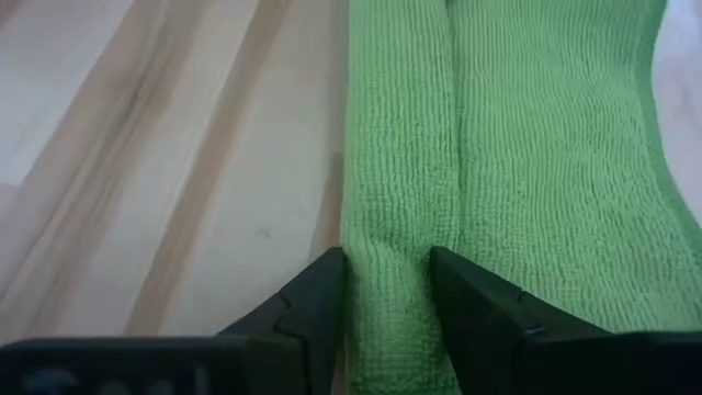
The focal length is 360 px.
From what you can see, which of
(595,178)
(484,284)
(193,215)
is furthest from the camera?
(595,178)

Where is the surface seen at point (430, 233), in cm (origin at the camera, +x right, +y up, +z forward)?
(2.4, -1.0, 11.0)

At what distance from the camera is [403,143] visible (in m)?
0.12

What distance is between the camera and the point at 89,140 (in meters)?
0.11

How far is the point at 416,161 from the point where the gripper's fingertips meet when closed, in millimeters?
33

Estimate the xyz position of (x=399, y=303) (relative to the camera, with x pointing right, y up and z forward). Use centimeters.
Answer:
(1.3, -2.9, 9.9)

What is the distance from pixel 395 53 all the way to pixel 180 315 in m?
0.11

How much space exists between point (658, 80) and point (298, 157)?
170 mm

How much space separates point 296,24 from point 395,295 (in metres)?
0.11

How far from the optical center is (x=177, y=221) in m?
0.10

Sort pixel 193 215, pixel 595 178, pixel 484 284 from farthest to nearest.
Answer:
pixel 595 178
pixel 193 215
pixel 484 284

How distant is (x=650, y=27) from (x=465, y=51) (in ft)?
0.29

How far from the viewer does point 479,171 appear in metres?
0.12

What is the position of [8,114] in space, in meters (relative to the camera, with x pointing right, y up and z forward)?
(-0.104, 0.026, 0.106)

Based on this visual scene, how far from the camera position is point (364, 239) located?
0.10 metres

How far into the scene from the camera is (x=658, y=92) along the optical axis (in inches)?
6.23

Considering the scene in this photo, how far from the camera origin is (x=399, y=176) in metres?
0.11

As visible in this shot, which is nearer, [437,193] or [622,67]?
[437,193]

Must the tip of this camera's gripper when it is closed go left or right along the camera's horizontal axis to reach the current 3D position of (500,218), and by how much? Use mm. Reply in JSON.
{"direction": "right", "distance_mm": 39}

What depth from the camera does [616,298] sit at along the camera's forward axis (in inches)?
4.48

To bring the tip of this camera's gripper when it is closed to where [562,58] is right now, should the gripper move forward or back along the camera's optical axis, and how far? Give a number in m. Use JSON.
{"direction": "forward", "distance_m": 0.035}

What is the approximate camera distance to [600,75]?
0.14 metres

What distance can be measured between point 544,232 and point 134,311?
12.7 cm

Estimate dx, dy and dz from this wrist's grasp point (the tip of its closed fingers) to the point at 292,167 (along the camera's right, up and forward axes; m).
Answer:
(-0.031, 0.029, 0.006)

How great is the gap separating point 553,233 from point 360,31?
97 millimetres

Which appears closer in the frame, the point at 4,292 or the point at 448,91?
the point at 4,292

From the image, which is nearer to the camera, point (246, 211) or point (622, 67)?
point (246, 211)
